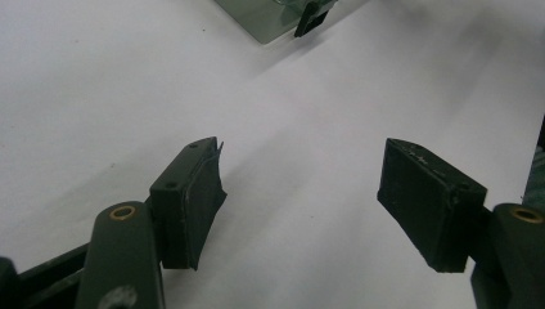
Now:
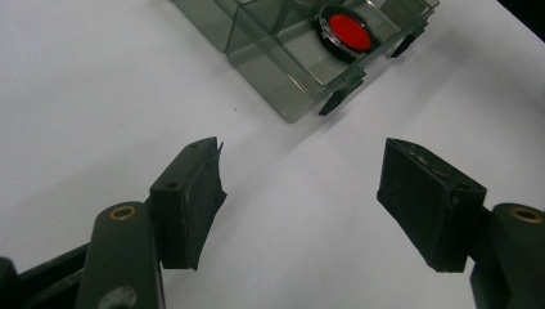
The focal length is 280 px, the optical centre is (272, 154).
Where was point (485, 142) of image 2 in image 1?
[477, 74]
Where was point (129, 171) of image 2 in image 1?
[87, 85]
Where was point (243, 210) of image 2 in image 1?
[212, 126]
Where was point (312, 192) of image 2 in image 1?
[288, 112]
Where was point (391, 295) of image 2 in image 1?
[372, 212]
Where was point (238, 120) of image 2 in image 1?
[207, 41]
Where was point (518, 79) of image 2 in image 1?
[516, 15]
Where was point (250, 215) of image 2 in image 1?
[219, 131]
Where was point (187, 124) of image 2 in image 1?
[150, 42]
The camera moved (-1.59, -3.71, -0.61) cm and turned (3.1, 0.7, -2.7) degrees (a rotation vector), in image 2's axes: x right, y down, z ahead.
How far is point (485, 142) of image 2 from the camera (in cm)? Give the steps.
In image 1: (477, 74)
Lens distortion: small
Corrected for the turn = (477, 74) rotated by (-3.1, -0.7, 2.7) degrees = (472, 100)
Shift in y = 100 - 142 = -42 px
Pixels from centre = 100 - 154 = -54 px
Depth = (focal length * move down - pixels from centre * move ahead) / shift = (280 * (-3.71) - (-54) * (-0.61)) / (-42) = (-1038.8 - 32.94) / (-42) = -1071.74 / (-42) = 25.5 cm
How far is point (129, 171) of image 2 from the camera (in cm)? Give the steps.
In image 1: (87, 85)
Lens distortion: small
Corrected for the turn = (87, 85) rotated by (-3.1, -0.7, 2.7) degrees = (88, 92)
Shift in y = 92 - 171 = -79 px
Pixels from centre = 92 - 154 = -62 px
Depth = (focal length * move down - pixels from centre * move ahead) / shift = (280 * (-3.71) - (-62) * (-0.61)) / (-79) = (-1038.8 - 37.82) / (-79) = -1076.62 / (-79) = 13.6 cm
